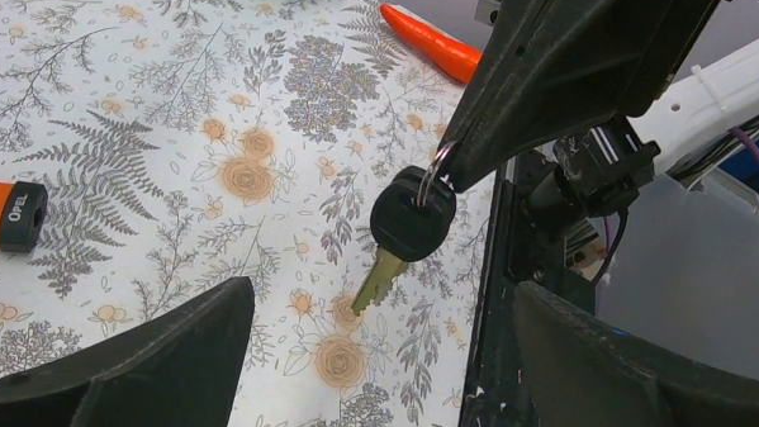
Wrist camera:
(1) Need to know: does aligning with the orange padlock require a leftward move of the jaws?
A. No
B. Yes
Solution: B
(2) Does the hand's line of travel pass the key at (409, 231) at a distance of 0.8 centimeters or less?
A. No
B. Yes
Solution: A
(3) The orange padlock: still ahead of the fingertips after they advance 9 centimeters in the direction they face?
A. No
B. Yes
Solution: B
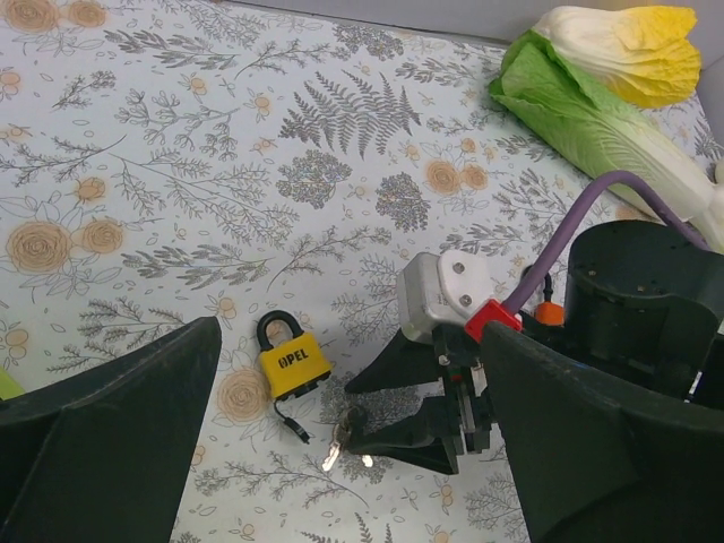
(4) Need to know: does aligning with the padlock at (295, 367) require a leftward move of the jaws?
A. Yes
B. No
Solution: A
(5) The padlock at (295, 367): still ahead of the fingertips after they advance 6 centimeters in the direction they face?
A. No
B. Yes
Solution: B
